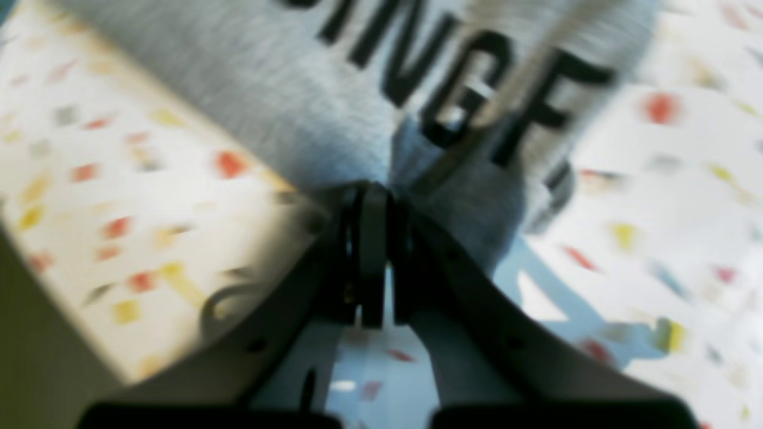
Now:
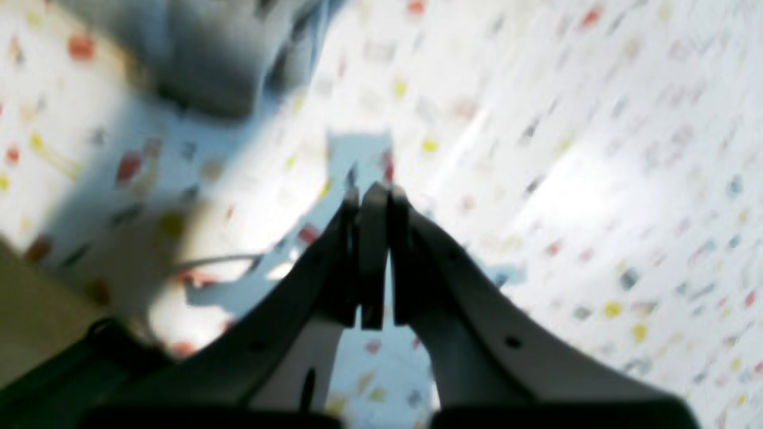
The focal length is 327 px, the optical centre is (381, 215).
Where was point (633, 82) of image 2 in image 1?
out of view
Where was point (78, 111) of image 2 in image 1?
[218, 245]
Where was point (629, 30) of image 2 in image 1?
out of view
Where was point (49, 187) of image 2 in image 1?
[173, 326]
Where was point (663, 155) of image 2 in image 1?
out of view
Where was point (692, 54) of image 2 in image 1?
out of view
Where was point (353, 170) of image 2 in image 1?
hidden
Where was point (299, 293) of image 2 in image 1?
on the gripper
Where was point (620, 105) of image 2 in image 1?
out of view
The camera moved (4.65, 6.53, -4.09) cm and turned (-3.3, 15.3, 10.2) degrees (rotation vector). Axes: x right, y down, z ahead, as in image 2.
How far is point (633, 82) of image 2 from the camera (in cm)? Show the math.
In image 1: out of view, so can't triangulate
Depth ≈ 21.4 cm
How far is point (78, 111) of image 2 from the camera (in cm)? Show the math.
In image 1: (218, 245)
Lens distortion: small
Without the rotation = (218, 245) rotated by (3.3, -15.3, -10.2) degrees = (99, 273)
Parallax in y = 273 − 111 = 162 px
Pixels from centre = 273 − 215 = 58 px
Depth = (focal length × move down − pixels from centre × move ahead) / parallax = (327 × 6.53 − 58 × (-4.09)) / 162 = (2135.31 − (-237.22)) / 162 = 2372.53 / 162 = 14.6 cm
